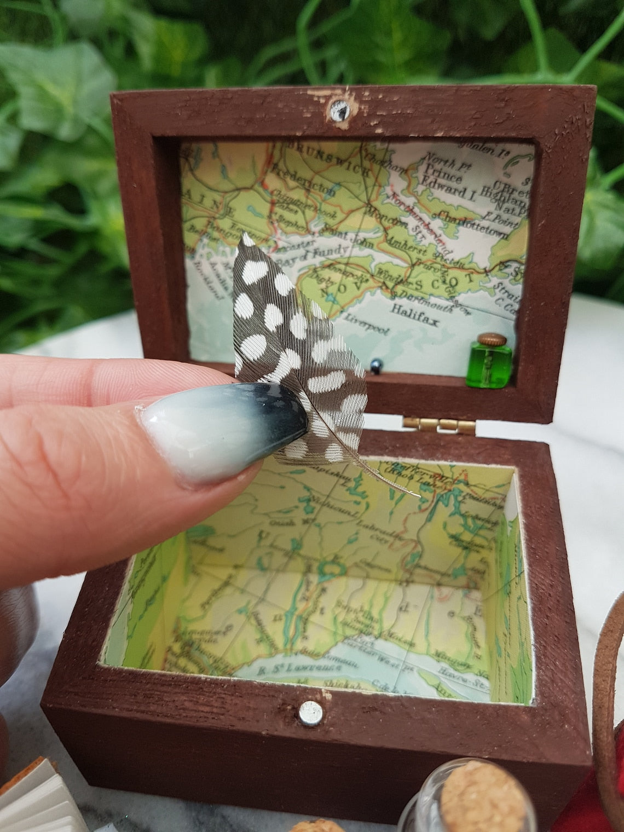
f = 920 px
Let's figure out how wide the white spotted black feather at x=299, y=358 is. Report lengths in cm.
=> 1.2 cm
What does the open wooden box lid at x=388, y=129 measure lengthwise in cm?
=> 6.0 cm
